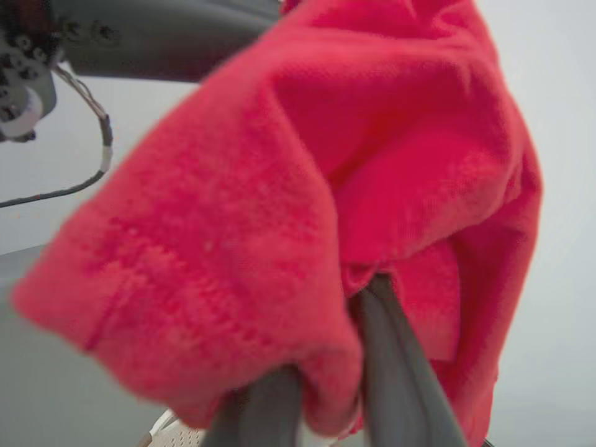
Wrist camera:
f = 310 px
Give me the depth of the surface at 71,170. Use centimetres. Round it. The camera is separated from the surface at 71,170 by 64 centimetres.
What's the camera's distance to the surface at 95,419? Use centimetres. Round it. The camera is separated from the surface at 95,419 by 55 centimetres.
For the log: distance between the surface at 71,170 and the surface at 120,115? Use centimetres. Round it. Going straight from the surface at 71,170 to the surface at 120,115 covers 15 centimetres.
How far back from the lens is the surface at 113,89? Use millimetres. In camera coordinates, the surface at 113,89 has a depth of 621 millimetres.
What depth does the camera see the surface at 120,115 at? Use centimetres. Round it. The range from the camera to the surface at 120,115 is 64 centimetres.
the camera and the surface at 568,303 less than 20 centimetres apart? No.
